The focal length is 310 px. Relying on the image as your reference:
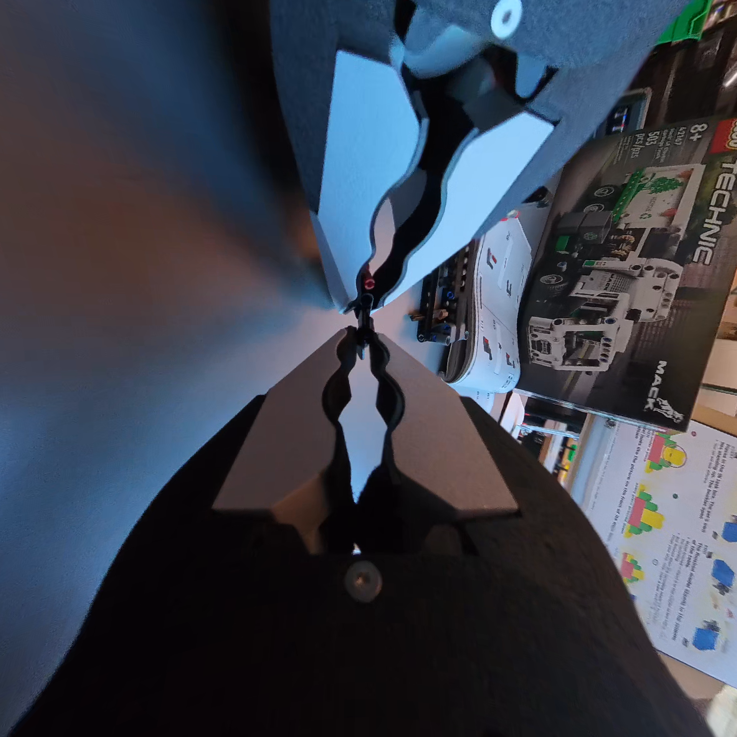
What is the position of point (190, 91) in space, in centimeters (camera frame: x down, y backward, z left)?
(-8.5, -9.5, 5.5)

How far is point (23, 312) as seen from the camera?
0.261 feet

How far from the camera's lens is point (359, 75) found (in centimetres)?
7.2

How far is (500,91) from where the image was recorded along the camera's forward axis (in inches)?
3.44

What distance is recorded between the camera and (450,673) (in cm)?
4.1

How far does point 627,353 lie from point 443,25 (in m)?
0.397

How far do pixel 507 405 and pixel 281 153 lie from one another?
48.0 cm

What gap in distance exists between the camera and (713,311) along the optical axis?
31.6 cm

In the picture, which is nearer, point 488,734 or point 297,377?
point 488,734

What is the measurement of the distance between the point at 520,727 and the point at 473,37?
140mm

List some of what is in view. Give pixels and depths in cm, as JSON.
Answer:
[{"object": "red pin", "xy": [369, 284], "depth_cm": 14.2}, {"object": "lego set box", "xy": [622, 255], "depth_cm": 36.9}]

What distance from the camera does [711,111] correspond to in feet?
3.815

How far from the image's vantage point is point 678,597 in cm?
37.8

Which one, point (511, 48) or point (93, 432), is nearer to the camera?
point (511, 48)

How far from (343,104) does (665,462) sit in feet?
1.794

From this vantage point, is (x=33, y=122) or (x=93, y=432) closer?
(x=33, y=122)

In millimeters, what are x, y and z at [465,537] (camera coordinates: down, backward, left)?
(33, -60, -19)

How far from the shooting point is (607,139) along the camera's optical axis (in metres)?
0.404
